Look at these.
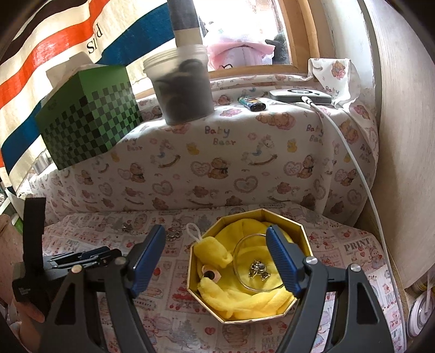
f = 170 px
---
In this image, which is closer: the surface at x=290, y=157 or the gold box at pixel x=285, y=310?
gold box at pixel x=285, y=310
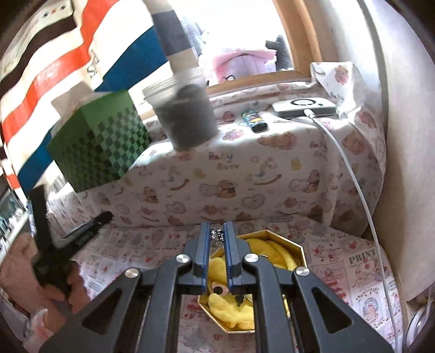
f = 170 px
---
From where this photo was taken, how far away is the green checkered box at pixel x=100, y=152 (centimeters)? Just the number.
19.9
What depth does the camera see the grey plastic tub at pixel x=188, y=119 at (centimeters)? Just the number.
20.5
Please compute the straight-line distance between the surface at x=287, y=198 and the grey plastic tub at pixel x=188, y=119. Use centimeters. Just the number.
18.3
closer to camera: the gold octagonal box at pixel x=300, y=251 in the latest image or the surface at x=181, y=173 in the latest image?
gold octagonal box at pixel x=300, y=251 in the latest image
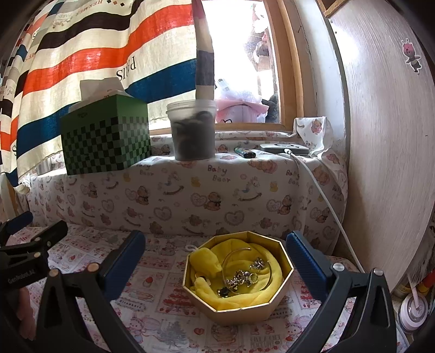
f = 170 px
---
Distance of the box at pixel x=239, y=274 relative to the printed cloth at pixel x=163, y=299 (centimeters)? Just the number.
10.1
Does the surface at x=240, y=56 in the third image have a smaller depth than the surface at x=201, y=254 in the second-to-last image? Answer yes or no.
no
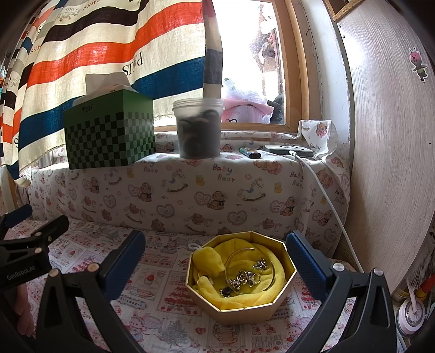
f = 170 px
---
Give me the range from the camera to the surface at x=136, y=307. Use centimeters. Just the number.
14.0
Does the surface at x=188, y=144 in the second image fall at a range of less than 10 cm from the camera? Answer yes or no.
no
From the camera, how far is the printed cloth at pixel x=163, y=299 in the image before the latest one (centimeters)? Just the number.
16.3
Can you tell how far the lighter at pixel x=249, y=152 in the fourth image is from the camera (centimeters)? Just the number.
28.2
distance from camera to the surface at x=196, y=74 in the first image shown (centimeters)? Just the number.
17.9
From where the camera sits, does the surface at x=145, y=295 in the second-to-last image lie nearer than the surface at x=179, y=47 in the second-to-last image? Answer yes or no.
yes
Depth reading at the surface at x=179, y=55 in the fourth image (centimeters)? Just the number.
23.6
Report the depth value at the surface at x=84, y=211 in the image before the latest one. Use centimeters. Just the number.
30.2
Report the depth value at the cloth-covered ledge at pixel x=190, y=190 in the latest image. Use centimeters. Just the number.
28.1
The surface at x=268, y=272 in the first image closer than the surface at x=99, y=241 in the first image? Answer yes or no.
yes
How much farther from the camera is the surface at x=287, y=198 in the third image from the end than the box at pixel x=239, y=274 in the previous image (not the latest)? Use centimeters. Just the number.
5.9
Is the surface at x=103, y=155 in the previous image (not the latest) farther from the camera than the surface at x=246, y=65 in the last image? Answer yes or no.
no
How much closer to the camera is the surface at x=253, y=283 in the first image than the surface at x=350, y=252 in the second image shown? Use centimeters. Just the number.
2.5
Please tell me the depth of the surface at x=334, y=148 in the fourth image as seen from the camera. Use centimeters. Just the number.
25.6
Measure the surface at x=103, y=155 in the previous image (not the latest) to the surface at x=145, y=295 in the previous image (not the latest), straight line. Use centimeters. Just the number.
23.3
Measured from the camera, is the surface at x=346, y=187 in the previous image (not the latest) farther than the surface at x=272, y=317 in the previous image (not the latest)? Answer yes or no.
yes
